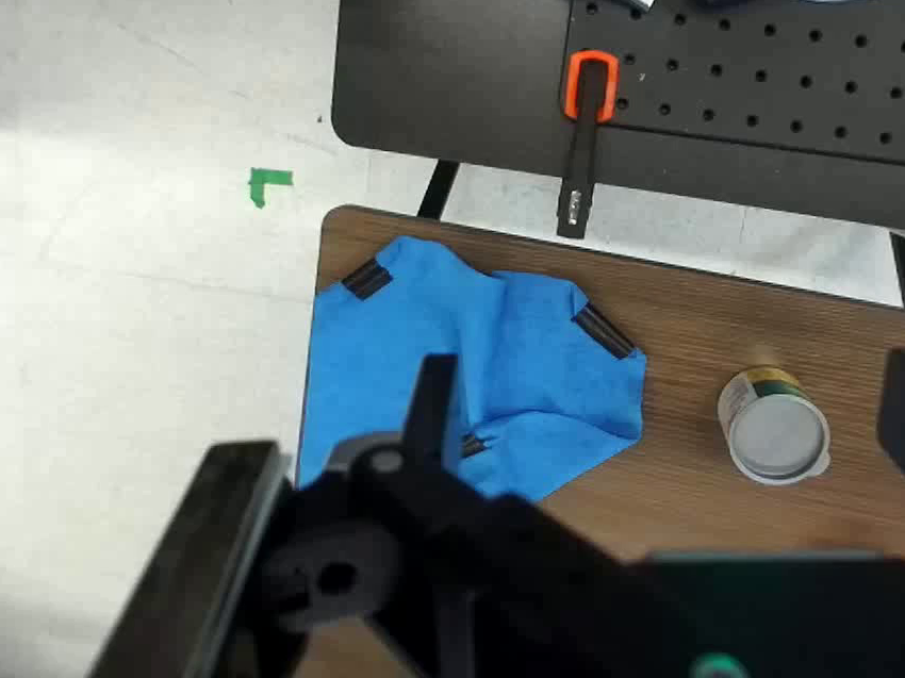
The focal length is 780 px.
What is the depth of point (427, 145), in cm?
48.7
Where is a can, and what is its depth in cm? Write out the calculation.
Pixel: (776, 434)
Opposite edges: (754, 365), (792, 482)
Apparent size = √((792 − 754)² + (482 − 365)²) = 123 px
Real size ≈ 8.5 cm
Depth = focal length × real size / apparent size = 780 × 8.5 / 123 = 53.9 cm
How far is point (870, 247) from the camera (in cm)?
118.0
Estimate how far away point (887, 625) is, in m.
0.09
